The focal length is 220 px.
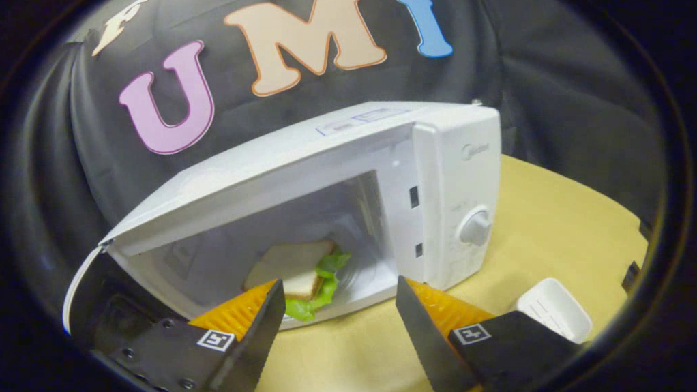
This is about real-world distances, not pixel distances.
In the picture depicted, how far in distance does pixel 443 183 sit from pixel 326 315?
23.8 cm

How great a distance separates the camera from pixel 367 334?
0.770 ft

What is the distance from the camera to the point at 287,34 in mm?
367

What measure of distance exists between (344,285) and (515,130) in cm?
99.2

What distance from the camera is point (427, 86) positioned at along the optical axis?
1.805 feet

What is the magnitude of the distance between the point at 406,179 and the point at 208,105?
49.3 centimetres

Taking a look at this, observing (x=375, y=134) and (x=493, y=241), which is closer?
(x=375, y=134)

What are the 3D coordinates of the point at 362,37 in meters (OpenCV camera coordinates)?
(0.045, -0.466, 0.423)

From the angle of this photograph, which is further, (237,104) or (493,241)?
(237,104)

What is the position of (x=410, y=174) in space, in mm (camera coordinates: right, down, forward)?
(53, -21, 180)

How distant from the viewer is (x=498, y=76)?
23.82 inches

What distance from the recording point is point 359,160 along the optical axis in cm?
15.9

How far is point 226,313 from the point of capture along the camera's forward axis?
8.6cm

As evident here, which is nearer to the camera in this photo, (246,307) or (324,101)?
(246,307)

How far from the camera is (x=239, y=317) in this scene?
0.279 ft

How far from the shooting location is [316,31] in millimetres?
382

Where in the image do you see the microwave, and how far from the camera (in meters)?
[445,172], 0.159 meters

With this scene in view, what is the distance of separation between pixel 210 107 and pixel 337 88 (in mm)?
318

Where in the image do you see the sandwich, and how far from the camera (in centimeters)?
(301, 275), 25.5 centimeters
